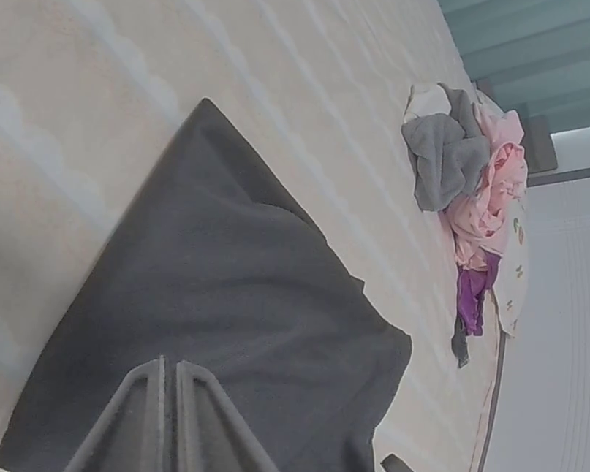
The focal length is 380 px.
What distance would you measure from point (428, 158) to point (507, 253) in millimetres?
639

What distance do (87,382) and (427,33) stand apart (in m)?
0.960

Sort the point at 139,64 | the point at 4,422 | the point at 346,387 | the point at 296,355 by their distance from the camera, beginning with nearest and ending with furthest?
the point at 4,422 → the point at 139,64 → the point at 296,355 → the point at 346,387

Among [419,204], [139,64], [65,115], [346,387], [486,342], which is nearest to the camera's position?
[65,115]

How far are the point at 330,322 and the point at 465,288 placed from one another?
1.867 feet

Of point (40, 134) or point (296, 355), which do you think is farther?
point (296, 355)

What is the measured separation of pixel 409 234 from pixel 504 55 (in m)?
1.486

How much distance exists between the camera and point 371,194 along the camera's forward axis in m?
0.426

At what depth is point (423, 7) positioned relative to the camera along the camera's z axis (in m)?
0.872

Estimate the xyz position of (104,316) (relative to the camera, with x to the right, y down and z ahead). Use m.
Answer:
(-0.082, 0.038, 0.154)

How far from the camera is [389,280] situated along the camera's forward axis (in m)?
0.453

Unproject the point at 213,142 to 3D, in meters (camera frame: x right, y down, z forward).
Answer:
(-0.046, -0.055, 0.216)

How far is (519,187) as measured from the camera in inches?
24.26

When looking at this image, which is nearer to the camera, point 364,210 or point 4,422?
point 4,422

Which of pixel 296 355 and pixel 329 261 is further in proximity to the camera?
pixel 329 261

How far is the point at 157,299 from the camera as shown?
0.174 metres

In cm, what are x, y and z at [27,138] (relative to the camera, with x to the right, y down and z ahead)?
(-11.4, -4.1, 13.3)

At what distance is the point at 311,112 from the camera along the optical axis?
332mm

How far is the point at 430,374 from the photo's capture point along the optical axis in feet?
1.965

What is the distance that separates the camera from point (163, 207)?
0.181 meters

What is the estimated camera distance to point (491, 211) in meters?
0.669

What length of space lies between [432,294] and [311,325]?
1.271 feet

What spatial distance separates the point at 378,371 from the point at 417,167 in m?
0.300
